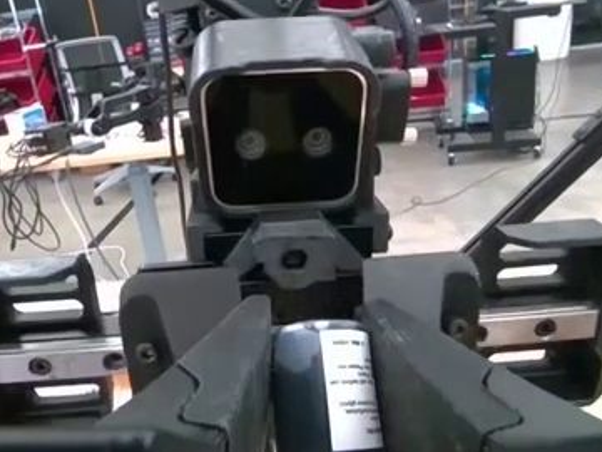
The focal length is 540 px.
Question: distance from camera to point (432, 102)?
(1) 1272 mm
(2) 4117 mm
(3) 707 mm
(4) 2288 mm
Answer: 2

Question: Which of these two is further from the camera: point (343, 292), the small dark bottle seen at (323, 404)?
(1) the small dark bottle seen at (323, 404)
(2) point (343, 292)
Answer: 2

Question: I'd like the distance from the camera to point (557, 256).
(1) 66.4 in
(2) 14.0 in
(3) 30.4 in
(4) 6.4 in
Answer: 4

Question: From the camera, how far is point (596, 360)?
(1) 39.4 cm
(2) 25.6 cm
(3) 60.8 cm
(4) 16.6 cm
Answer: 4

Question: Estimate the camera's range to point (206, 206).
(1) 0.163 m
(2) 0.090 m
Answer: 1

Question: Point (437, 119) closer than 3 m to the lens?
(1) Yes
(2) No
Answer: 2

